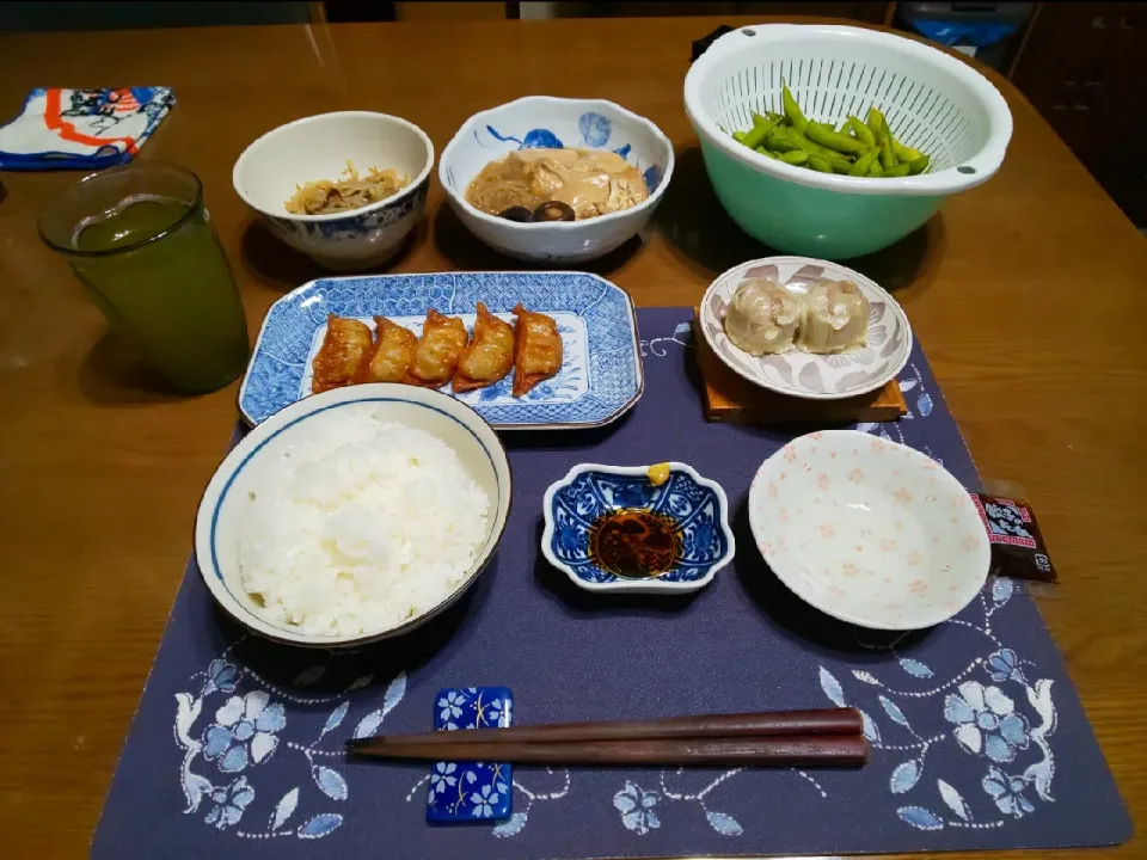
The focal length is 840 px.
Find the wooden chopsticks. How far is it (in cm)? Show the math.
Location: (651, 741)
Endpoints: (347, 748), (863, 737)
Span in pixels = √((863 - 347)² + (748 - 737)²) = 516 px
Real span ≈ 21.3 cm
Distance = focal length · real span / span in pixels = 840 · 21.3 / 516 = 34.7 cm
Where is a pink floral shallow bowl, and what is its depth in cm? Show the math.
Location: (869, 530)
Endpoints: (754, 478), (981, 585)
Span in pixels = √((981 - 754)² + (585 - 478)²) = 251 px
Real span ≈ 12.2 cm
Distance = focal length · real span / span in pixels = 840 · 12.2 / 251 = 40.8 cm
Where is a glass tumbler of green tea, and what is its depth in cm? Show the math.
Location: (154, 270)
Endpoints: (92, 174), (228, 380)
Span in pixels = √((228 - 92)² + (380 - 174)²) = 247 px
Real span ≈ 12.9 cm
Distance = focal length · real span / span in pixels = 840 · 12.9 / 247 = 43.9 cm
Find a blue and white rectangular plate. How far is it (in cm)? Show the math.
Location: (408, 303)
Endpoints: (261, 332), (641, 354)
Span in pixels = √((641 - 261)² + (354 - 332)²) = 381 px
Real span ≈ 22.3 cm
Distance = focal length · real span / span in pixels = 840 · 22.3 / 381 = 49.2 cm
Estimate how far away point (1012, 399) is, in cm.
47.9
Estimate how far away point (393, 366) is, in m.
0.469
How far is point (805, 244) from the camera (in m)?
0.525
